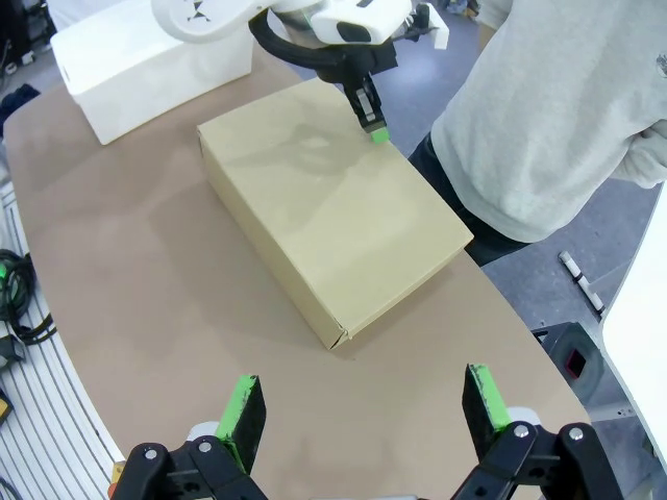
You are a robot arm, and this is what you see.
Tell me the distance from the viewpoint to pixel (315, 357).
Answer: Looks like 0.493 metres.
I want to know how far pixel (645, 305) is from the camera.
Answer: Close to 0.597 metres.
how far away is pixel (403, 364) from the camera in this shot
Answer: I'd estimate 0.506 metres.
